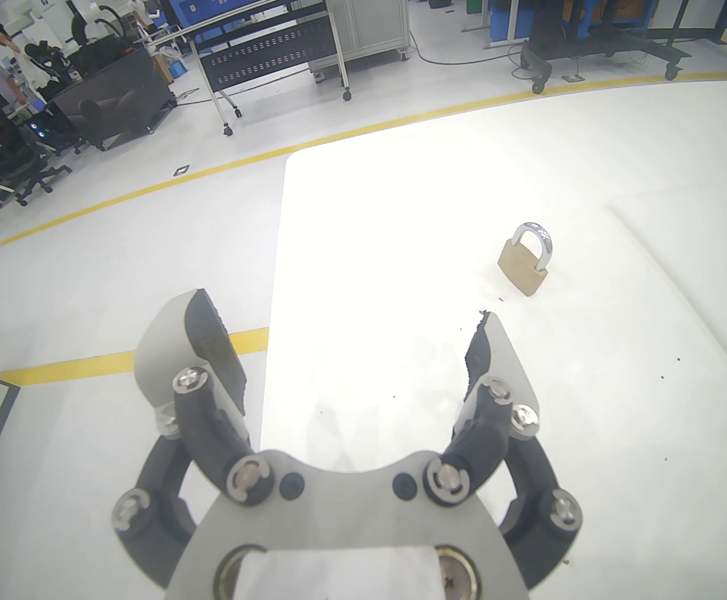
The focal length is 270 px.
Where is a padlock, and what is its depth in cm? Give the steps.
Pixel: (518, 263)
Edges: (508, 239), (547, 272)
Span in pixels = sqrt((547 - 508)^2 + (272 - 239)^2) = 51 px
Real span ≈ 4.3 cm
Depth = focal length * real span / span in pixels = 270 * 4.3 / 51 = 22.8 cm
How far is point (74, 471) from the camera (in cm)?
93.6
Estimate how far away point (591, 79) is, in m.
1.760
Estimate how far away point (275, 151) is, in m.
2.021
